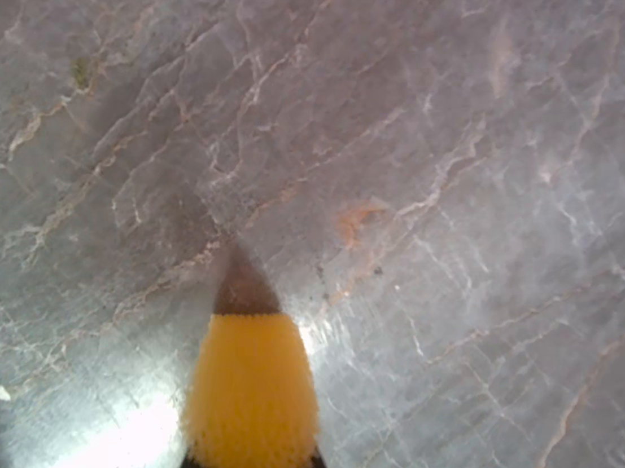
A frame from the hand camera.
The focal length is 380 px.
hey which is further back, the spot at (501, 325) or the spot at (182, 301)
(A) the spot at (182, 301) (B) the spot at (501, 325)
(B) the spot at (501, 325)

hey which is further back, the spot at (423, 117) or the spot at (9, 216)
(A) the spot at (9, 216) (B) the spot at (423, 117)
(B) the spot at (423, 117)

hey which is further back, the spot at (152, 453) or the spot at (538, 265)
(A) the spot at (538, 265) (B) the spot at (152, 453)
(A) the spot at (538, 265)

